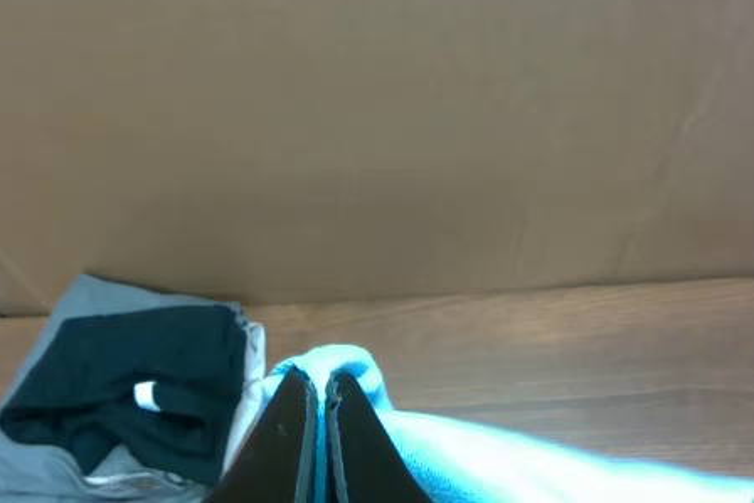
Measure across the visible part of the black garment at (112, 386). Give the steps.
Actual span ≈ 23.4 cm
Opposite edges: (25, 379), (240, 397)
Span in pixels = sqrt((240 - 25)^2 + (397 - 379)^2) = 216 px
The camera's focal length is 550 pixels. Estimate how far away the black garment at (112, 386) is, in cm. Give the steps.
Depth = focal length * actual span / span in pixels = 550 * 23.4 / 216 = 59.6 cm
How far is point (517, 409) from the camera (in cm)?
64.6
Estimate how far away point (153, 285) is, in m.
0.746
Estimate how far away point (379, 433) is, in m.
0.069
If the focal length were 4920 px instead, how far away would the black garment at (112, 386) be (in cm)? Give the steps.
Depth = focal length * actual span / span in pixels = 4920 * 23.4 / 216 = 533.0 cm
